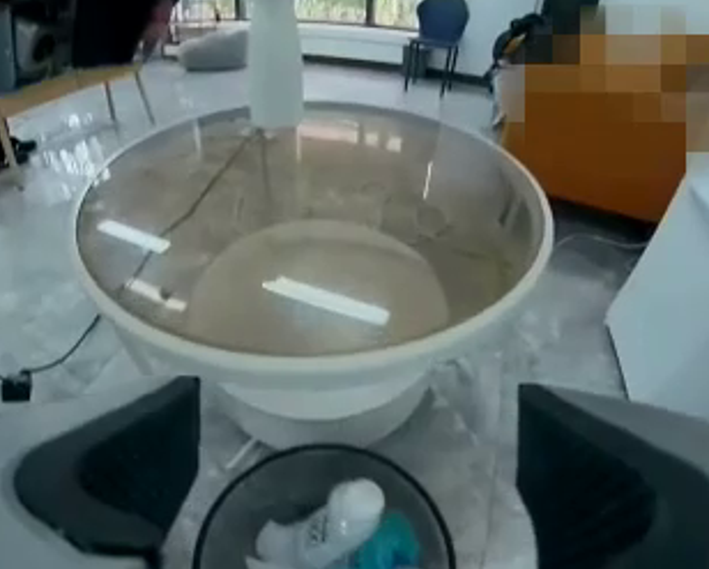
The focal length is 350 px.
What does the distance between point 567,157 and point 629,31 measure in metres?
1.27

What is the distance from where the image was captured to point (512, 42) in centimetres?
171.5

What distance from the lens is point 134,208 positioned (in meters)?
0.41

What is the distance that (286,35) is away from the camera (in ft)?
1.42

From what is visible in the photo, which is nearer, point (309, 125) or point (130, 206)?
point (130, 206)

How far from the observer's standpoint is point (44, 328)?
2.458 feet

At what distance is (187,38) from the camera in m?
3.37

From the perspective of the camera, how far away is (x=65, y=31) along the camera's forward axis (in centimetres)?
14.2

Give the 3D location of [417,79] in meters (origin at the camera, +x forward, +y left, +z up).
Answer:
(3.104, -0.661, 2.075)

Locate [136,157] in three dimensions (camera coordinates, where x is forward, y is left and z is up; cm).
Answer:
(45.4, 33.5, 18.0)

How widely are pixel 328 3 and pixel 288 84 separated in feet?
12.75

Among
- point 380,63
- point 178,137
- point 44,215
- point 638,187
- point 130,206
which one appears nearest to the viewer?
point 130,206

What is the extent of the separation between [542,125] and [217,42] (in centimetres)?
337.3

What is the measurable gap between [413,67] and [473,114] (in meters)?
1.00

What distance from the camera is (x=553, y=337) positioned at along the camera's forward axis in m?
0.84

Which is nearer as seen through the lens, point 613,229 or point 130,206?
point 130,206

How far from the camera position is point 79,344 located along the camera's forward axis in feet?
2.41

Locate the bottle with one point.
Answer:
[337, 517]
